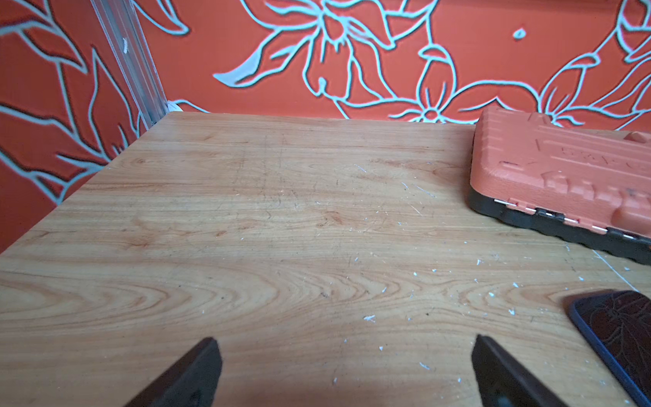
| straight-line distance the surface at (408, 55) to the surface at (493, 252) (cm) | 32 |
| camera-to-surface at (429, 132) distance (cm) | 43 |
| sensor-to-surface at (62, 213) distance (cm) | 29 |
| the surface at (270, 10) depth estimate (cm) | 38 |
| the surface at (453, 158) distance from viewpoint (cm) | 37 |
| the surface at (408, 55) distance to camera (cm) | 41 |
